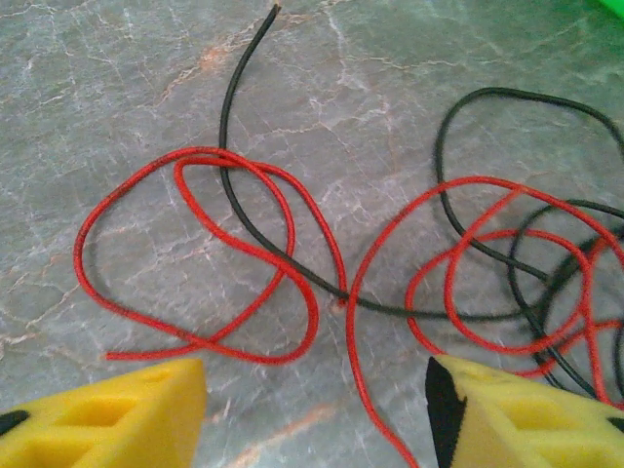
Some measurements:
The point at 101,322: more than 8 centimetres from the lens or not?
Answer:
Yes.
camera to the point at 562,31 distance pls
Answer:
20.4 centimetres.
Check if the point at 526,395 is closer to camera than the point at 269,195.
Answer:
Yes.
